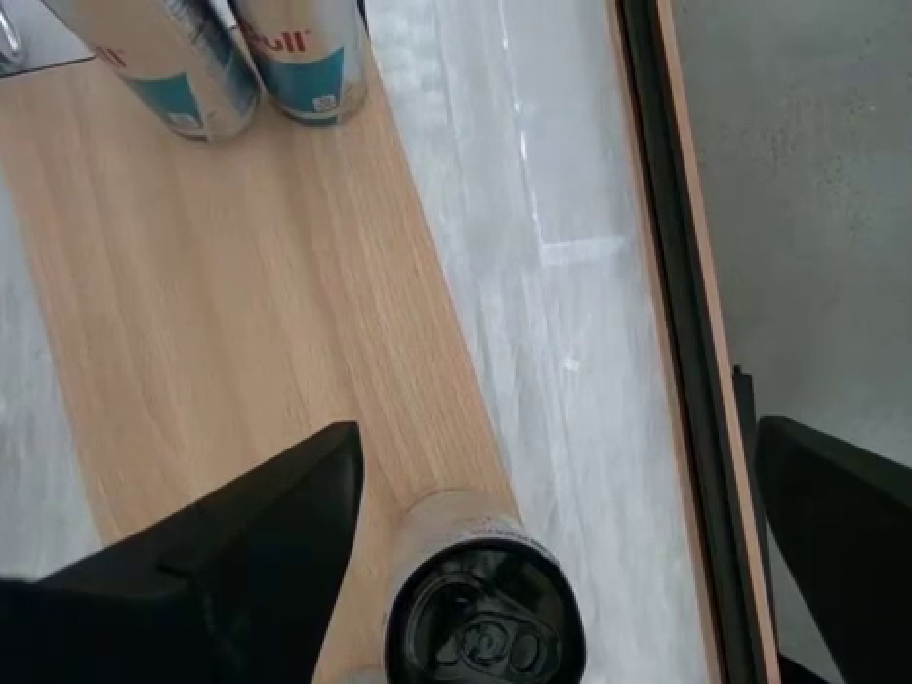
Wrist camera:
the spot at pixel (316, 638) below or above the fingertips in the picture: below
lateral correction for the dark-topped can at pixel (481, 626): left
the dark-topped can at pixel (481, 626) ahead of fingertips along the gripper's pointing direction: 3.2 cm
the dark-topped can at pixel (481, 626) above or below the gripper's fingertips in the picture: below
